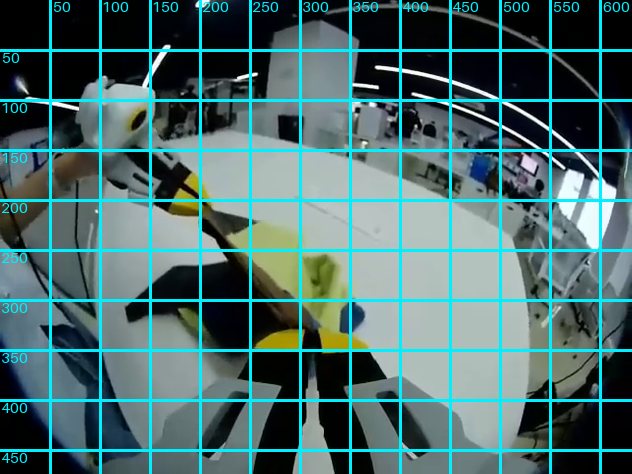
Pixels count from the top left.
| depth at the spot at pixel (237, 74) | 4.28 m |
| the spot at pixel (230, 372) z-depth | 0.20 m |
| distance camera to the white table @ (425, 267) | 0.40 m |
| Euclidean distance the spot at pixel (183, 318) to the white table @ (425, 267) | 0.46 m |
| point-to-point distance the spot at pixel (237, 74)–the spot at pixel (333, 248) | 6.38 m |
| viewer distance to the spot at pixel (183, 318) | 0.24 m |
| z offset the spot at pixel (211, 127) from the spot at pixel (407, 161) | 2.27 m |
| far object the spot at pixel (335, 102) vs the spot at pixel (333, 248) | The spot at pixel (335, 102) |
